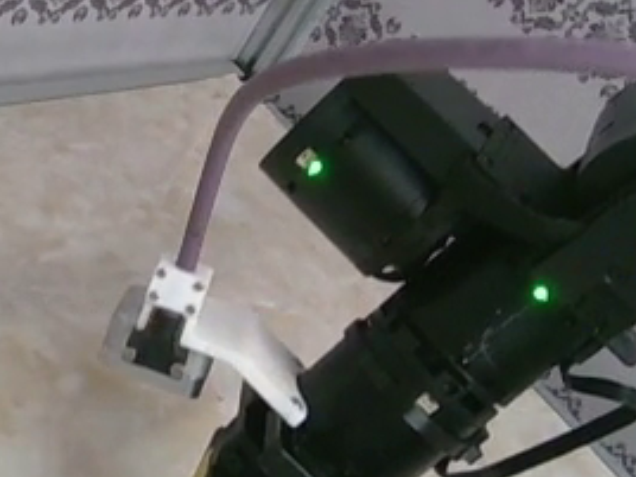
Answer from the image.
What distance is point x=198, y=304 from the camera at? A rough figure will do. Reply in plain English.
From the lens, point x=198, y=304 is about 33 cm away.
What distance is point x=499, y=124 from the camera at? A rough figure will do. Reply in plain English.
From the lens, point x=499, y=124 is about 34 cm away.
What distance is point x=437, y=207 from the camera at? A rough figure will do. Reply in plain English.
From the lens, point x=437, y=207 is about 32 cm away.
What distance is point x=487, y=392 from the camera at? A rough figure will do. Reply in plain English.
From the lens, point x=487, y=392 is about 34 cm away.
What distance is point x=283, y=428 from the camera at? A rough figure will do. Reply in plain English.
From the lens, point x=283, y=428 is about 34 cm away.
